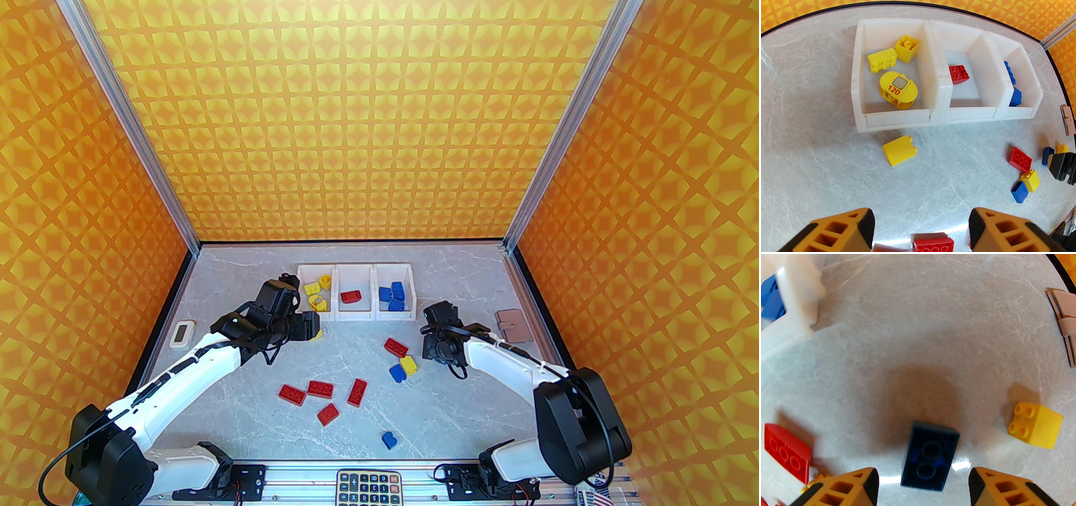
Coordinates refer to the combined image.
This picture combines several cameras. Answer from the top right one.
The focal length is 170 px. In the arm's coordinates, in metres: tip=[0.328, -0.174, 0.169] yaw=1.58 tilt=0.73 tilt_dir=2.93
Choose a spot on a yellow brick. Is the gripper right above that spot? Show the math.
Yellow brick: pixel (900, 150)
Spot straight below the gripper: (888, 185)
Gap right in the picture ≈ 0.012 m
Gap up in the picture ≈ 0.052 m
Picture right, in the arm's axes = (cos(yaw), sin(yaw)) = (cos(1.58), sin(1.58)) = (-0.009, 1.000)
Picture up, in the arm's axes = (-sin(yaw), cos(yaw)) = (-1.000, -0.009)
Move = gap right · picture right + gap up · picture up = 0.012 · (-0.009, 1.000) + 0.052 · (-1.000, -0.009) = (-0.052, 0.012) m
Goal = tip + move = (0.328, -0.174) + (-0.052, 0.012) = (0.276, -0.162) m
Length of the move = √((-0.052)² + 0.012²) = 0.053 m
Lined up (within 0.02 m)? 0.053 ≥ 0.02, so no
